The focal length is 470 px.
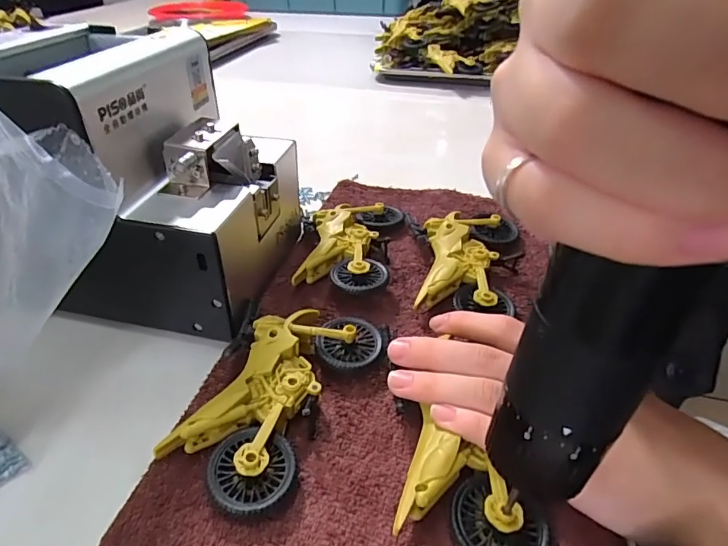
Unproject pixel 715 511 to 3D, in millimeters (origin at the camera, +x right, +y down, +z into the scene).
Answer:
(130, 89, 181)

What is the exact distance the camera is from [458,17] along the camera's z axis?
72.3 centimetres

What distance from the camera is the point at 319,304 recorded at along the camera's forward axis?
0.298m

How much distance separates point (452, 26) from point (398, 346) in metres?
0.663

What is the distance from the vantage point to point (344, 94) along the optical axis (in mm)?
707

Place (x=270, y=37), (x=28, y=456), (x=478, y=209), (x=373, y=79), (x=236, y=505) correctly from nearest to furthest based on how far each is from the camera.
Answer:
(x=236, y=505)
(x=28, y=456)
(x=478, y=209)
(x=373, y=79)
(x=270, y=37)

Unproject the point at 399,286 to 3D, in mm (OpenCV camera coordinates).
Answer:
(24, 9, 315)

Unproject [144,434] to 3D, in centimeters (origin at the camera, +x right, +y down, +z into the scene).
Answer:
(-11.1, 8.1, 22.9)

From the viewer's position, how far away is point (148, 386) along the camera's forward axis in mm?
250

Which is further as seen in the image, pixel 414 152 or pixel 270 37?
pixel 270 37

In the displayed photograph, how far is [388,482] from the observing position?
20.5 cm

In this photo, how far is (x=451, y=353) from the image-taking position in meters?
0.223

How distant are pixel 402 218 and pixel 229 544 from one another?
0.251 m

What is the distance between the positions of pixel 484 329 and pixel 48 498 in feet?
0.716

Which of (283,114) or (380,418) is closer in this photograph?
(380,418)

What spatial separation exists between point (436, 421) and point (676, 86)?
0.535ft

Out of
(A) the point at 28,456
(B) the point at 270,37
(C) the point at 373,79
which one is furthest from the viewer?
(B) the point at 270,37

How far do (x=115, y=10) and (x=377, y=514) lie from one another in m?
1.614

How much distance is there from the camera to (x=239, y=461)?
0.192 metres

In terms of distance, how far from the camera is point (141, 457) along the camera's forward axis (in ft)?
0.720

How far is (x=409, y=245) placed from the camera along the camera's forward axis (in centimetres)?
34.7

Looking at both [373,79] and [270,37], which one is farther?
[270,37]

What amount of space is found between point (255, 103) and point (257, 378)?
2.055ft
